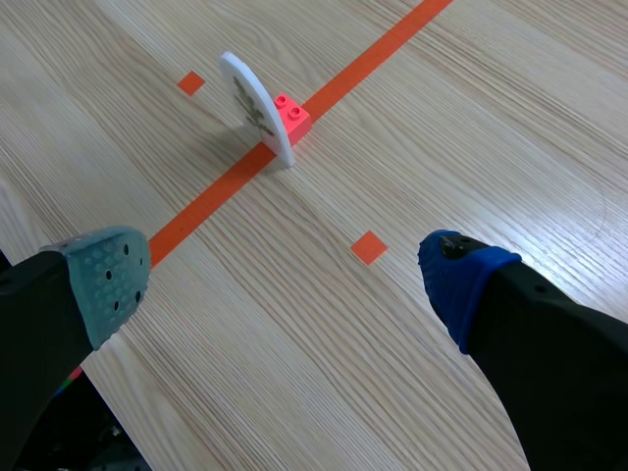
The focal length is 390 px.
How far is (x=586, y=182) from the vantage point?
28.5 centimetres

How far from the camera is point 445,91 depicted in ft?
1.046

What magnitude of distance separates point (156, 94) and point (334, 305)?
245 millimetres

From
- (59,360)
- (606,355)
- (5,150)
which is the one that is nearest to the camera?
(606,355)

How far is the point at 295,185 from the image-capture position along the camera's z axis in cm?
30.4

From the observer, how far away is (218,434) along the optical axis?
25.5cm

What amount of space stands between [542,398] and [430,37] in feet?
1.105

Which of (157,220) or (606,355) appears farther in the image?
(157,220)

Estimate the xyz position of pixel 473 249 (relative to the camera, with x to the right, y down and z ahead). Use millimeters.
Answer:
(39, 4, 98)

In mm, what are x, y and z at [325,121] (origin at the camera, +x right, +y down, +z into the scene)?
(4, -94, 320)

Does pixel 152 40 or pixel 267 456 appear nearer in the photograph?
pixel 267 456

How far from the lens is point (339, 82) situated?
33.0 centimetres

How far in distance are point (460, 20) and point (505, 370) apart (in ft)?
1.138

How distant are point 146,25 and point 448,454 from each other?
0.444 meters

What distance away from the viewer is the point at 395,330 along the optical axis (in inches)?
10.46

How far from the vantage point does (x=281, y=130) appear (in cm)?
26.2

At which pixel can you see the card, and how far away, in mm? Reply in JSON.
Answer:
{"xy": [257, 106], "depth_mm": 253}

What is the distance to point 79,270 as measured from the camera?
9.0 centimetres
